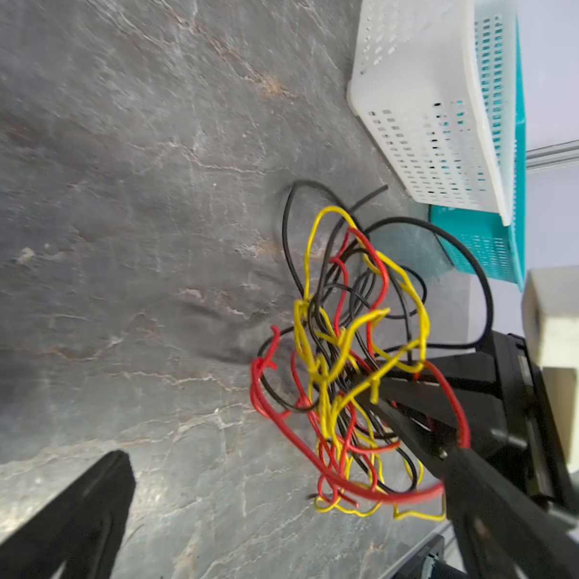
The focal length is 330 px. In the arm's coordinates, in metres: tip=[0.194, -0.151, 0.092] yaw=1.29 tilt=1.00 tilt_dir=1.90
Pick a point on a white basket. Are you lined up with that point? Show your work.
White basket: at (435, 71)
Going straight down, the gripper lands at: (134, 413)
Offset right in the picture ~ 0.160 m
Offset up in the picture ~ 0.191 m
Picture right, in the arm's axes = (cos(yaw), sin(yaw)) = (cos(1.29), sin(1.29)) = (0.277, 0.961)
Picture up, in the arm's axes = (-sin(yaw), cos(yaw)) = (-0.961, 0.277)
Move = offset right * picture right + offset up * picture up = 0.160 * (0.277, 0.961) + 0.191 * (-0.961, 0.277) = (-0.139, 0.207) m
New position = tip + move = (0.194, -0.151) + (-0.139, 0.207) = (0.055, 0.056) m
Length of the move = sqrt((-0.139)**2 + 0.207**2) = 0.249 m
Lined up (within 0.02 m)? 0.249 >= 0.02, so no
